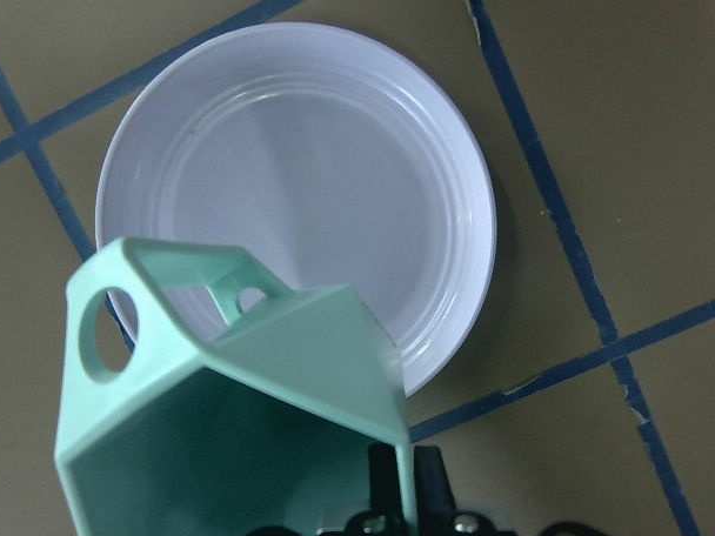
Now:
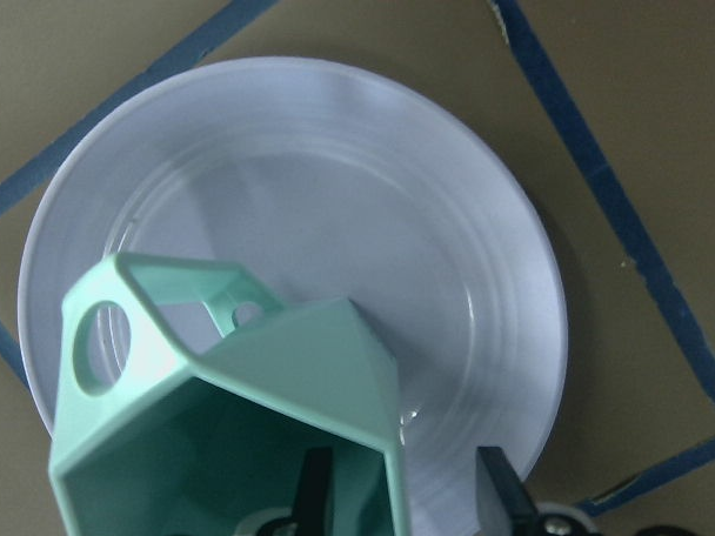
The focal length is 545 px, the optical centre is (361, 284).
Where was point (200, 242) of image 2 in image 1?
[239, 156]
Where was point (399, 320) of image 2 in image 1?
[378, 233]
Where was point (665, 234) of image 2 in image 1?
[572, 194]
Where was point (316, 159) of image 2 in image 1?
[335, 105]
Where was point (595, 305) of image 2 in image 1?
[520, 240]
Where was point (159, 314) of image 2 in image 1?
moved
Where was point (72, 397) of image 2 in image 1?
moved
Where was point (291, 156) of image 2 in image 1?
[316, 101]
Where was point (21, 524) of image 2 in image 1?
[51, 372]
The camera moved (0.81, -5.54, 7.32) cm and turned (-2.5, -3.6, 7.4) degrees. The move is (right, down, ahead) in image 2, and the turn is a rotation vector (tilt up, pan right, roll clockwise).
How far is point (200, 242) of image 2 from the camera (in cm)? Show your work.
In image 1: (239, 156)
Lens distortion: small
Corrected for the turn = (239, 156) rotated by (2.5, 3.6, -7.4) degrees = (256, 147)
Disparity in y = 147 − 242 = -95 px
Pixels from centre = 147 − 284 = -137 px
Depth = (focal length × move down − pixels from centre × move ahead) ÷ disparity = (545 × (-5.54) − (-137) × 7.32) ÷ (-95) = (-3019.3 − (-1002.84)) ÷ (-95) = -2016.46 ÷ (-95) = 21.2 cm
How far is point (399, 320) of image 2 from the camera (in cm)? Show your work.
In image 1: (378, 233)
Lens distortion: small
Corrected for the turn = (378, 233) rotated by (2.5, 3.6, -7.4) degrees = (404, 205)
Disparity in y = 205 − 320 = -115 px
Pixels from centre = 205 − 284 = -79 px
Depth = (focal length × move down − pixels from centre × move ahead) ÷ disparity = (545 × (-5.54) − (-79) × 7.32) ÷ (-115) = (-3019.3 − (-578.28)) ÷ (-115) = -2441.02 ÷ (-115) = 21.2 cm
